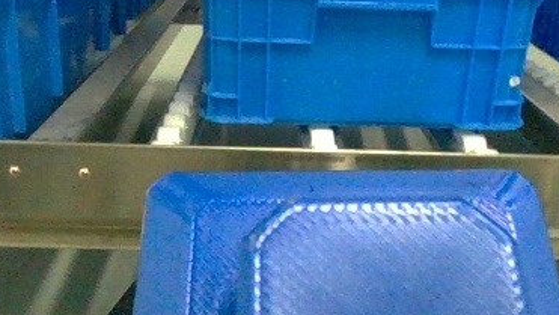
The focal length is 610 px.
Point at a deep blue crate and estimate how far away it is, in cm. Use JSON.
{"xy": [317, 17], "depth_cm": 53.3}
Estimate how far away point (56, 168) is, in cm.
49.1
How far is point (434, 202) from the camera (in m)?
0.066
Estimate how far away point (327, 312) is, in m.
0.062
